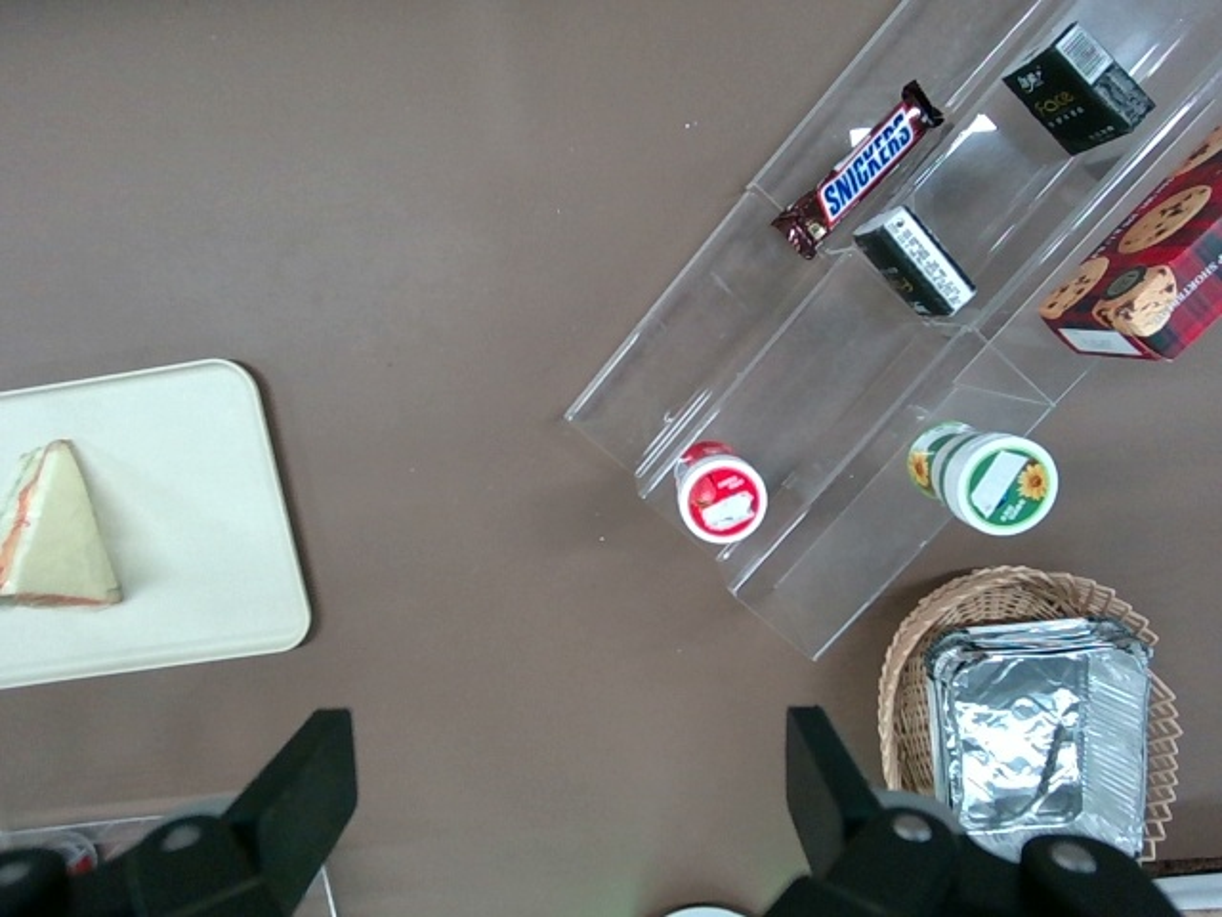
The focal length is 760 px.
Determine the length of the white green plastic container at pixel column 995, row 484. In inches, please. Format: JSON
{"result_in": 3.2}

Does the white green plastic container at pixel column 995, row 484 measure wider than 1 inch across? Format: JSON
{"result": true}

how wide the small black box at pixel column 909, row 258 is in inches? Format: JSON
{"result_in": 1.5}

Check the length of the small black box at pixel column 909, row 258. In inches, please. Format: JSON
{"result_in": 2.8}

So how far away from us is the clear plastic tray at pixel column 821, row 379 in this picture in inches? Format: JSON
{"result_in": 23.8}

